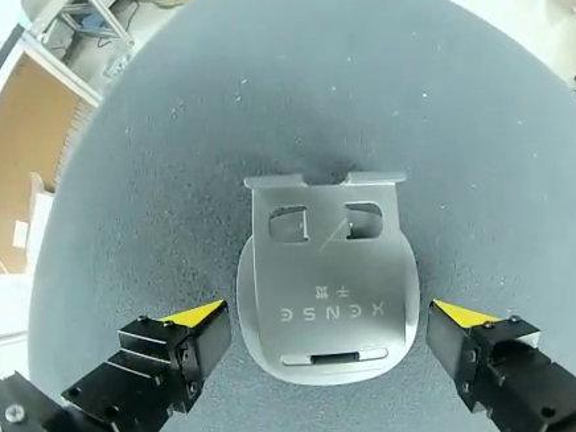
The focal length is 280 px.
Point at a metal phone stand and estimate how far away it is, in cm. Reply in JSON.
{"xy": [326, 305], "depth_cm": 10.3}
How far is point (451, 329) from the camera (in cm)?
8.5
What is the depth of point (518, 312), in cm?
12.9
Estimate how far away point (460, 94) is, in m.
0.146
